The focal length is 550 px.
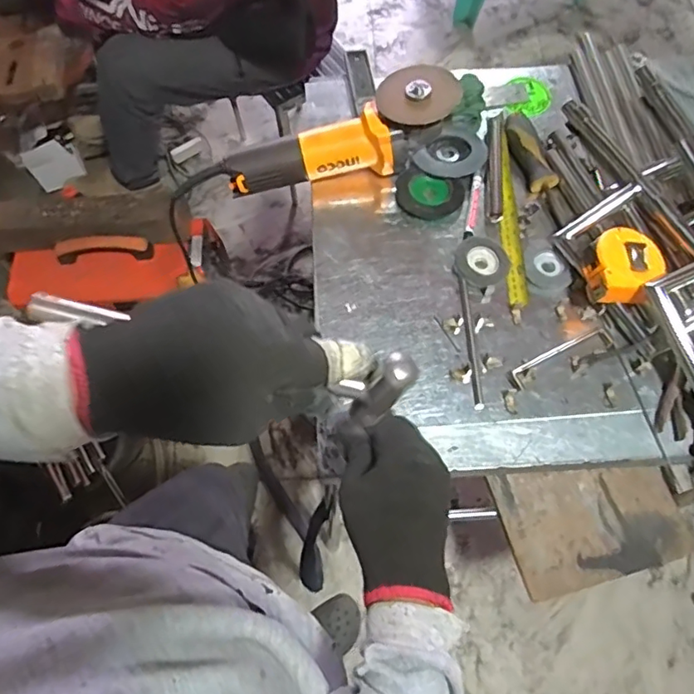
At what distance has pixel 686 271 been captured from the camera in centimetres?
56.3

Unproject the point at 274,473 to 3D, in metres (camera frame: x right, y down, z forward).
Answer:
(-0.190, 0.332, 1.446)

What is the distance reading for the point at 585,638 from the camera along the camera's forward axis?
1.296 meters

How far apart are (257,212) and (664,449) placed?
4.951 ft

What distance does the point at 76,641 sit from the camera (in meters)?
0.251

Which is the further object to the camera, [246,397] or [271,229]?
[271,229]

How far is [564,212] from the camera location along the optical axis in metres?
0.698

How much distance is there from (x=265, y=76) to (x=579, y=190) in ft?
2.998

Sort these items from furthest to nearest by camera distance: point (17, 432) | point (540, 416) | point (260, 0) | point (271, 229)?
1. point (271, 229)
2. point (260, 0)
3. point (540, 416)
4. point (17, 432)

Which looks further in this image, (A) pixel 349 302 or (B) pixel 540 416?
(A) pixel 349 302

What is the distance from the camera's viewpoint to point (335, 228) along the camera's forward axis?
69.1 centimetres

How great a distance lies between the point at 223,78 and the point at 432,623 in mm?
1240

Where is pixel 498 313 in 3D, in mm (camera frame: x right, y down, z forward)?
(173, -38, 628)

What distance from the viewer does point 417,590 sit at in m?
0.393

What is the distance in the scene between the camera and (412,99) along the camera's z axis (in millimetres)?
637

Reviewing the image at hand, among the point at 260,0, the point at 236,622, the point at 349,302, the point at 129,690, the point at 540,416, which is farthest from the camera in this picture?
the point at 260,0

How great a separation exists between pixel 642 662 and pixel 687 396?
40.45 inches

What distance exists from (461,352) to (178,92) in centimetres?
104.4

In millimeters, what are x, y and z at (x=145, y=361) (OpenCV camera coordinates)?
(-111, 8, 305)

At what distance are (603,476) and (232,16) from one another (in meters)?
1.179

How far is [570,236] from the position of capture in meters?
0.635

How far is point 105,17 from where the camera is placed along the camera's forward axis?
1.196m
